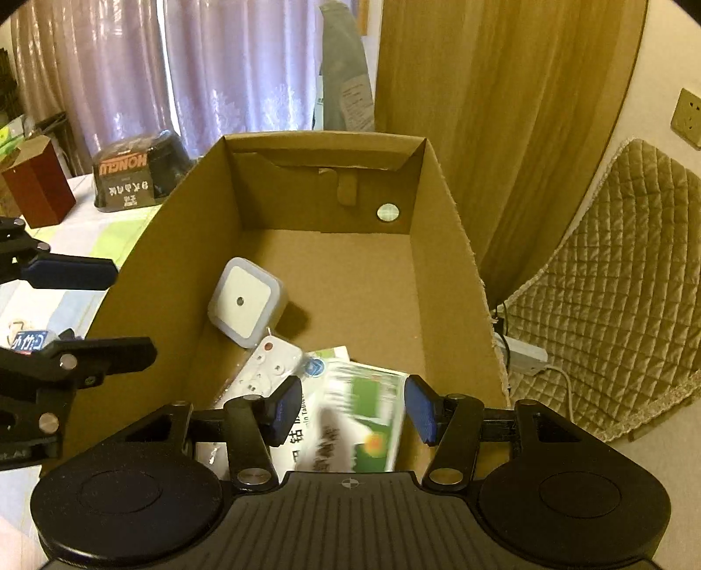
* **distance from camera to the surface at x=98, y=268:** 129 mm
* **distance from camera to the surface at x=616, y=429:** 362 mm
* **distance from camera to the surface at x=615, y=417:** 370 mm
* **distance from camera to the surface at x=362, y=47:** 303 mm
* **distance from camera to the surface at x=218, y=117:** 1172 mm
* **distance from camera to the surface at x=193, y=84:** 1046 mm
